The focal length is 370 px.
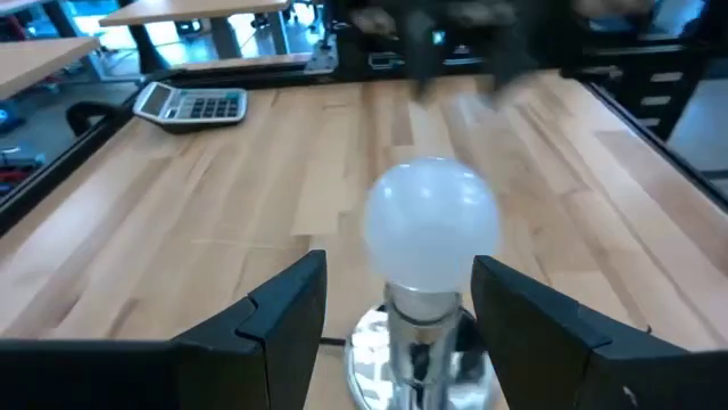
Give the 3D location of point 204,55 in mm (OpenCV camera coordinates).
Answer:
(-1377, -1294, 3085)

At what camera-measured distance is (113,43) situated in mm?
3317

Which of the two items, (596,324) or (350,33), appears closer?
(596,324)

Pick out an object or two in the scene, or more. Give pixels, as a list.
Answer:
- lightbulb [432, 232]

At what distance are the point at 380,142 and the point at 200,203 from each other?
227mm

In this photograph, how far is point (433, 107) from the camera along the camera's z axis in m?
0.544

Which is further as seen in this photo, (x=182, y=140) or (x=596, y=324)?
(x=182, y=140)

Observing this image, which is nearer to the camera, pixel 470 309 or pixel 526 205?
pixel 470 309

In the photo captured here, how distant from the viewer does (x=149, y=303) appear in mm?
303

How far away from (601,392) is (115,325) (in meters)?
0.338

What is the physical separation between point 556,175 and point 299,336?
390 millimetres

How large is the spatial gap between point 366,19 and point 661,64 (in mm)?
604

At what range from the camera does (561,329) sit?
6.4 cm

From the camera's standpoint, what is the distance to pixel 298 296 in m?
0.076

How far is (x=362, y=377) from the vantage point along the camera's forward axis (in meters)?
0.235

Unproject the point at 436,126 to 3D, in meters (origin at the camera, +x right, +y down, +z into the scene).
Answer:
(0.093, -0.110, 0.497)

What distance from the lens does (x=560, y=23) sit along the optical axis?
0.199m

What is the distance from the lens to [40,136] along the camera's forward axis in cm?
232.3
